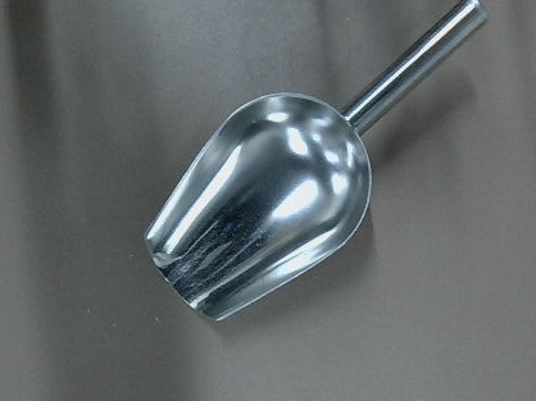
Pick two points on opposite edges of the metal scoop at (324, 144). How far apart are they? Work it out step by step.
Physical size ≈ 7.7 cm
Edge pixels: (265, 96), (371, 183)
Size in pixels = √((371 − 265)² + (183 − 96)²) = 137 px
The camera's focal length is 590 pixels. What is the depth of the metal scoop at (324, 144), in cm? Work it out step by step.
Depth = focal length × physical size / size in pixels = 590 × 7.7 / 137 = 33.2 cm
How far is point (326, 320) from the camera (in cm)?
37.1
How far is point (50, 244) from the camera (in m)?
0.375
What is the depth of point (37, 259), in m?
0.375
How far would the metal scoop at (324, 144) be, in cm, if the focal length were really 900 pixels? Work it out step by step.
Depth = focal length × physical size / size in pixels = 900 × 7.7 / 137 = 50.6 cm
